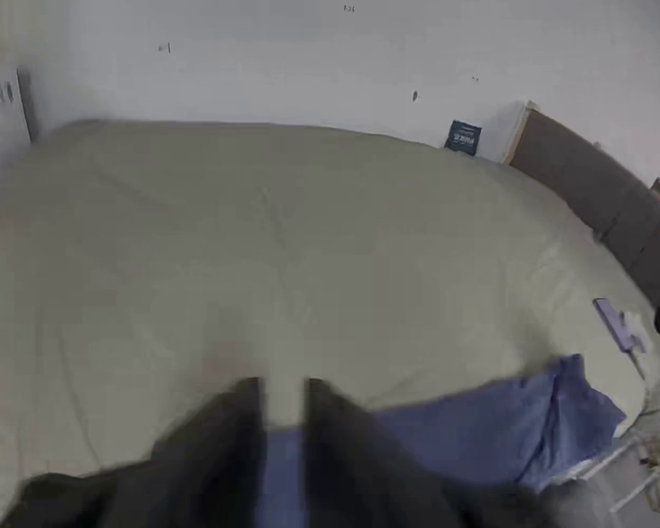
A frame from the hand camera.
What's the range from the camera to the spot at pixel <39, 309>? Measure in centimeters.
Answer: 29.3 cm
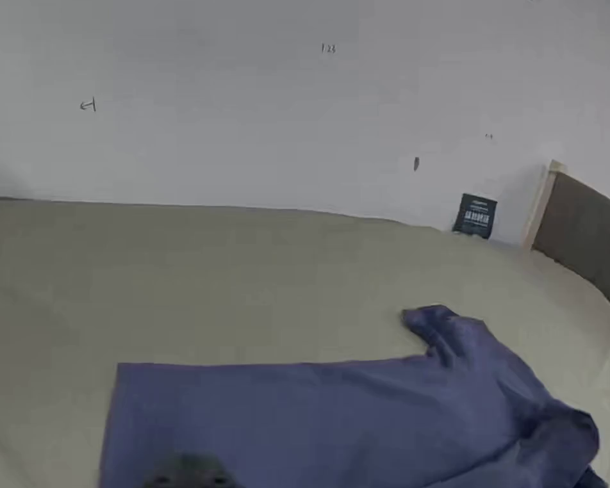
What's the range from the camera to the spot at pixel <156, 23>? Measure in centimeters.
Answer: 80.0 cm
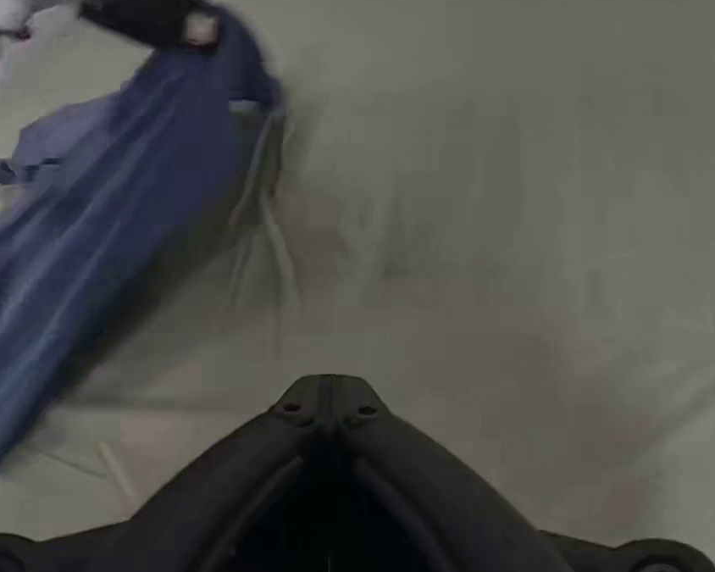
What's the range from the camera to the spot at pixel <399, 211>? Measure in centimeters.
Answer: 36.5 cm
